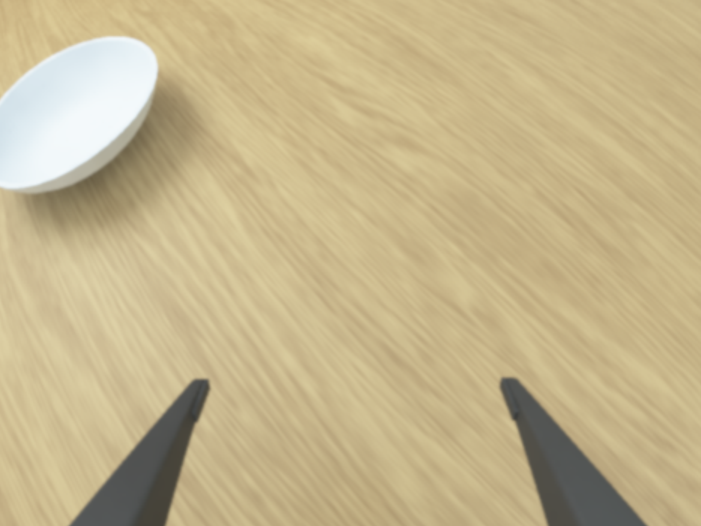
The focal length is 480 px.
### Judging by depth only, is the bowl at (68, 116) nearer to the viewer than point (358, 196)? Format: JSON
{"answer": false}

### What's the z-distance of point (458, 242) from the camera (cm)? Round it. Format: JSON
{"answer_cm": 24}

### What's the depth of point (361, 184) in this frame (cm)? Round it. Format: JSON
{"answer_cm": 26}

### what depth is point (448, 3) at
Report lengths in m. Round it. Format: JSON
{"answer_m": 0.35}

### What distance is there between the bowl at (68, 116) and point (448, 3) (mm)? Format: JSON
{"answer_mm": 312}

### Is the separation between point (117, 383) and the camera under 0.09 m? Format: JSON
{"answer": false}

